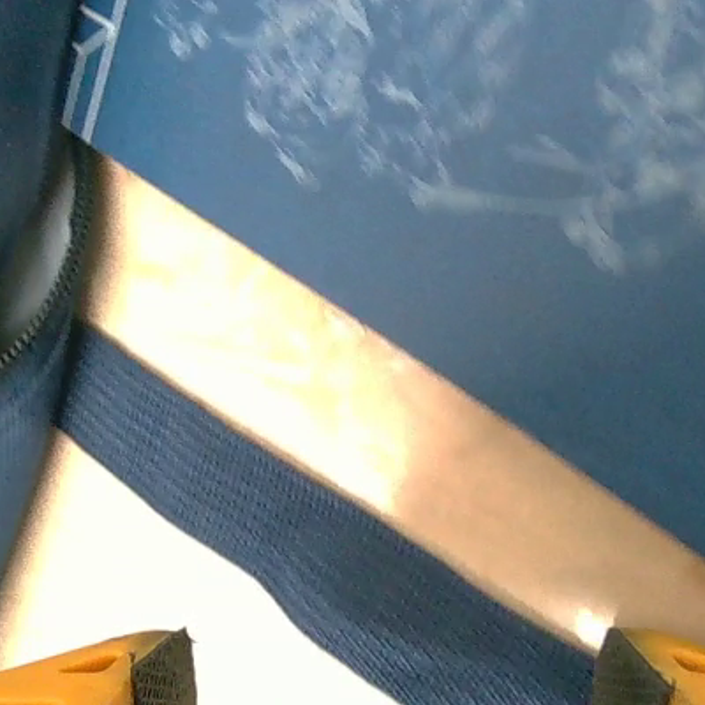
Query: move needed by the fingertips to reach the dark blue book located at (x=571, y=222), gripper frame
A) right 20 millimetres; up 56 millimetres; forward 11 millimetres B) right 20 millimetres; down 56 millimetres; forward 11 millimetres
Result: A
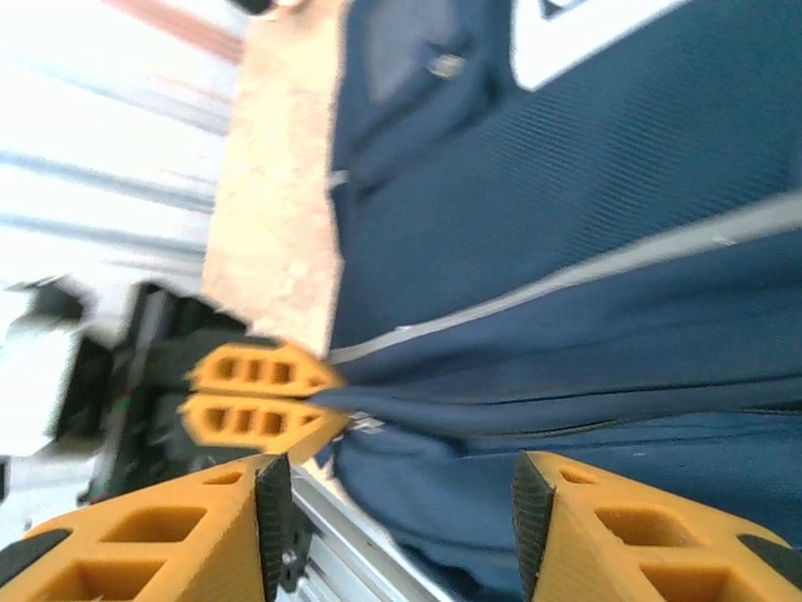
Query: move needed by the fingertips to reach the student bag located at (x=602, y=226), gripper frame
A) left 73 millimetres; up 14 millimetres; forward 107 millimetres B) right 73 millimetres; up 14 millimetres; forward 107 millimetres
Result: B
